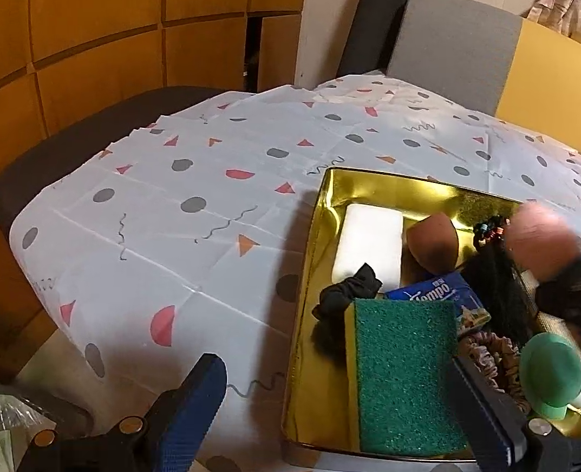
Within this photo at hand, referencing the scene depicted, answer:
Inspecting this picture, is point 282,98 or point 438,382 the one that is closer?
point 438,382

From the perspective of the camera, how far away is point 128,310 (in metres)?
0.254

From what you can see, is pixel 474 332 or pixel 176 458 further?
pixel 474 332

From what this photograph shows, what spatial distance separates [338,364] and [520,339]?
6.04 inches

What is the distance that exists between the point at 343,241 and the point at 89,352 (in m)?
0.247

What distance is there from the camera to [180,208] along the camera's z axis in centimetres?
35.9

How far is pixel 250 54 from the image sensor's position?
111.8 cm

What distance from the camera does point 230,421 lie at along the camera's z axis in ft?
0.628

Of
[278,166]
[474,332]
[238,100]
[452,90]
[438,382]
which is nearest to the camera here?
[438,382]

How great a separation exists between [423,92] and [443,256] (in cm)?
68.1

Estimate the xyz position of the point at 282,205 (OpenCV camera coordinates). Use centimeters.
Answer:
(-0.9, -3.4, 36.7)

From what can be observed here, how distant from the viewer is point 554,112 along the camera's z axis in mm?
724

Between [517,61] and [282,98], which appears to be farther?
[517,61]

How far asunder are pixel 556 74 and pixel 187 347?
3.714 feet

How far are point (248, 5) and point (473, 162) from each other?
95.5cm

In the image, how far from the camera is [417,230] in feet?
0.915

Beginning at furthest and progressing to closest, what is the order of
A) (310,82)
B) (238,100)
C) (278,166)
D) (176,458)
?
(310,82) → (238,100) → (278,166) → (176,458)

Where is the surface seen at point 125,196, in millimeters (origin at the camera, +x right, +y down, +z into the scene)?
(-207, -52, 378)

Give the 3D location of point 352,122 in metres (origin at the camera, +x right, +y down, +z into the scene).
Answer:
(0.107, -0.206, 0.566)

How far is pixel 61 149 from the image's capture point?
50.2 centimetres

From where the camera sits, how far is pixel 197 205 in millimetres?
364

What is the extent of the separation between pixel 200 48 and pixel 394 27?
65.6 cm

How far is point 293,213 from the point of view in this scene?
35.6cm
